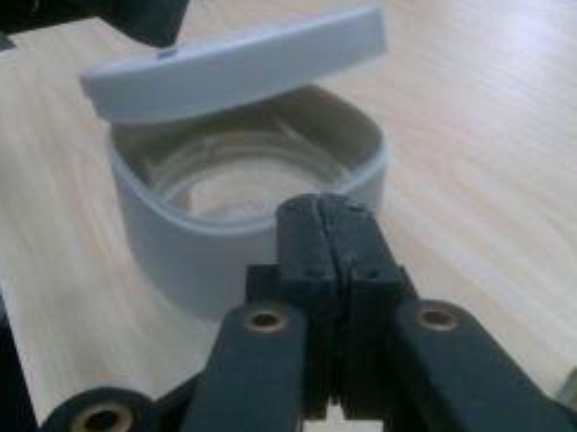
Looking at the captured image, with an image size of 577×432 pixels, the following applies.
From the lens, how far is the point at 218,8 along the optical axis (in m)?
0.517

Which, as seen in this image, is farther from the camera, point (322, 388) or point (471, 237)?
point (471, 237)

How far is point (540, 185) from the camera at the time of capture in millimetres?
301

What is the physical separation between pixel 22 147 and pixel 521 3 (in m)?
0.498

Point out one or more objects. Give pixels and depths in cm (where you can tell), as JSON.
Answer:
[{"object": "container", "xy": [237, 185]}, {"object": "lid", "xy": [244, 60], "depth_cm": 14.8}]

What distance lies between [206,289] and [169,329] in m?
0.109

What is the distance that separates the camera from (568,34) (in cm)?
47.4

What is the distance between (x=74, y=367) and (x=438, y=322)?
17.9 cm

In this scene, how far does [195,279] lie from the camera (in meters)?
0.124

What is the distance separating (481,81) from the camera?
0.399m

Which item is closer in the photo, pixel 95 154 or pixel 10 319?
pixel 10 319

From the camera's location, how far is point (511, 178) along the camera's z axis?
0.306 m

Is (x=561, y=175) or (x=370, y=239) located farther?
(x=561, y=175)

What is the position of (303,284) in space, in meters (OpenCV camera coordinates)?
(0.002, 0.010, 0.077)

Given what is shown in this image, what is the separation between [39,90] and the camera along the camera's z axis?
1.263ft

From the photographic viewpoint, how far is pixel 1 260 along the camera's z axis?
252 mm

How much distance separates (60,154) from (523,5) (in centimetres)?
47.7

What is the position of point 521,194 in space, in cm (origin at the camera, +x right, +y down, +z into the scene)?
(13.2, -1.2, 29.5)
